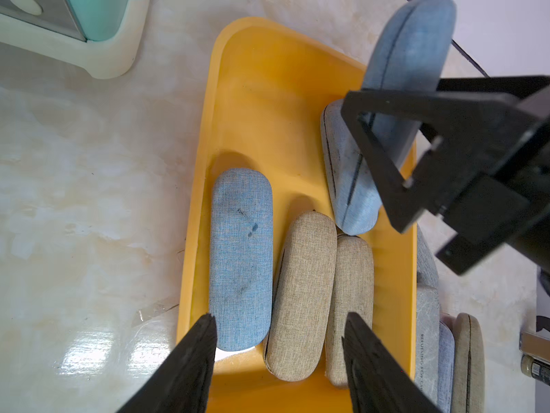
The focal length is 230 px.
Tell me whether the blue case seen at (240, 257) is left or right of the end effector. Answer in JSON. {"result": "left"}
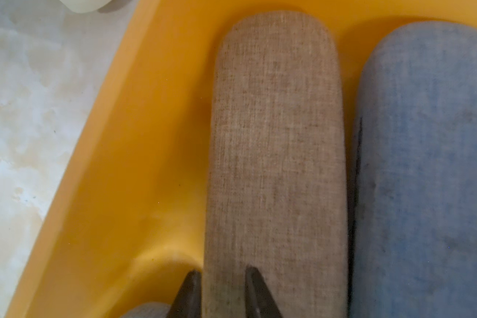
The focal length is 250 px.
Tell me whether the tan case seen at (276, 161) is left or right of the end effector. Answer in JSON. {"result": "right"}
